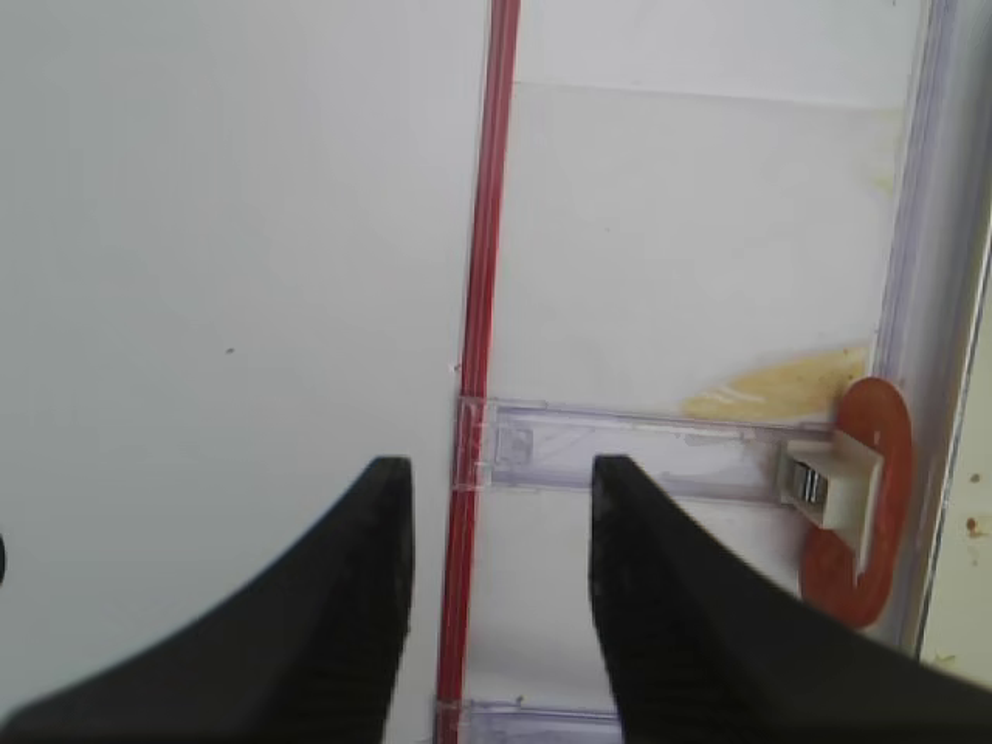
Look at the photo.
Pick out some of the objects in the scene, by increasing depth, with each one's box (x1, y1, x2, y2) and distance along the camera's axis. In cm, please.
red oval object: [800, 378, 913, 628], 28.2 cm
red strip: [436, 0, 519, 744], 29.2 cm
clear plastic rail: [456, 398, 829, 501], 31.4 cm

